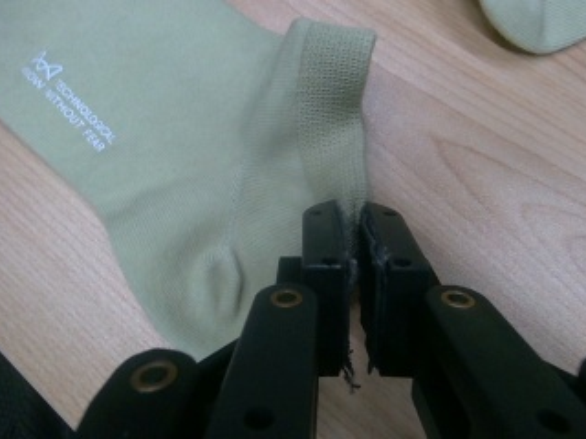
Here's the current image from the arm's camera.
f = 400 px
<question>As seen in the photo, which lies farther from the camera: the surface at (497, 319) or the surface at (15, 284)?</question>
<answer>The surface at (15, 284)</answer>
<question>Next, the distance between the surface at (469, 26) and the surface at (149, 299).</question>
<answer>13.1 cm</answer>
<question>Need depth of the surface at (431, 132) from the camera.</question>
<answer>12.0 cm</answer>
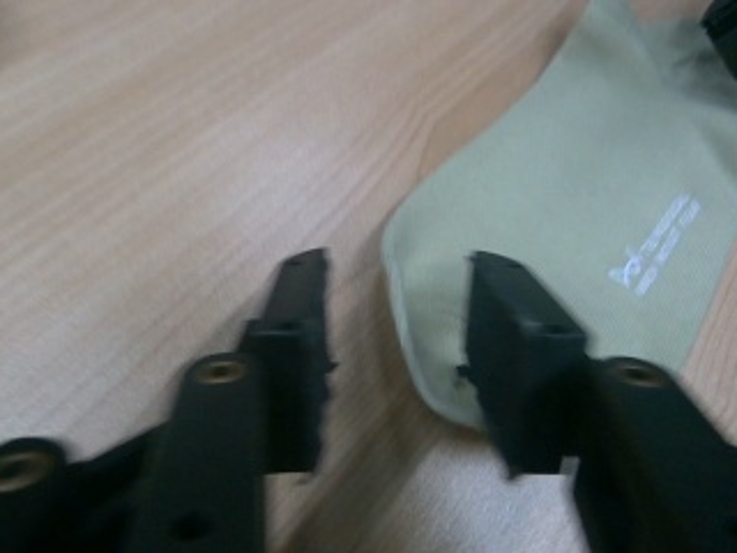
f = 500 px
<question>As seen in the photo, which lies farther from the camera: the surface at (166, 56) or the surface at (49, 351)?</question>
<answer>The surface at (166, 56)</answer>
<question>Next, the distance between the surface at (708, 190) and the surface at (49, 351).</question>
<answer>18.5 cm</answer>
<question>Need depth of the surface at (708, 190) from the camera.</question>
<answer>15.6 cm</answer>
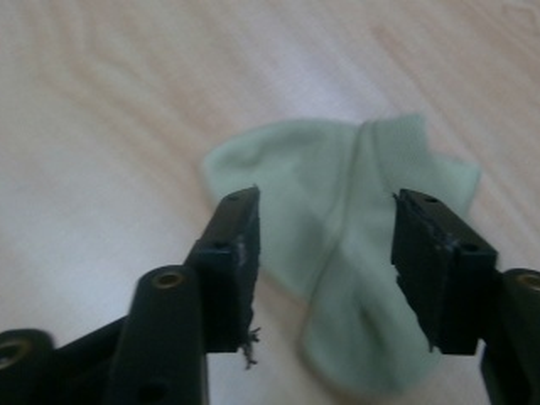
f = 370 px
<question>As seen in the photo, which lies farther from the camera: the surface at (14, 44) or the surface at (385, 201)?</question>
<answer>The surface at (14, 44)</answer>
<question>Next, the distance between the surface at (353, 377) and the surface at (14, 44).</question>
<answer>20.1 cm</answer>
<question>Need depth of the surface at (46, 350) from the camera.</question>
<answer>5.8 cm</answer>
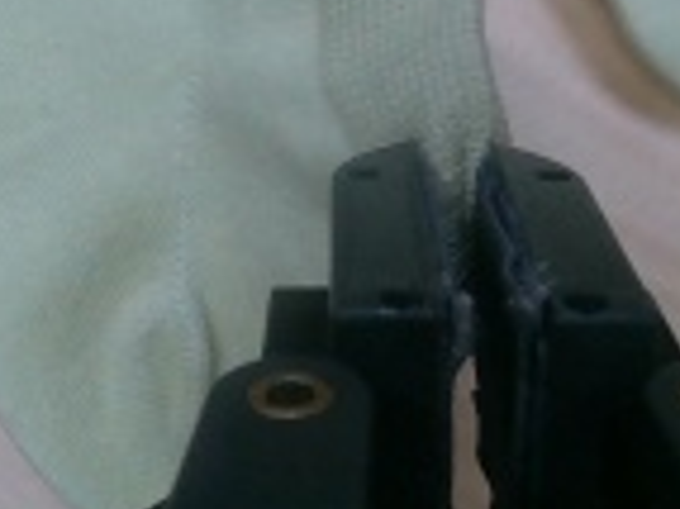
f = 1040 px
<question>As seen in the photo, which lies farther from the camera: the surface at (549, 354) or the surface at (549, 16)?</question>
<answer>The surface at (549, 16)</answer>
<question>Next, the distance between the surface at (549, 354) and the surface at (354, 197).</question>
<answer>2.5 cm</answer>
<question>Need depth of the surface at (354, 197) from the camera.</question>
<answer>9.3 cm</answer>
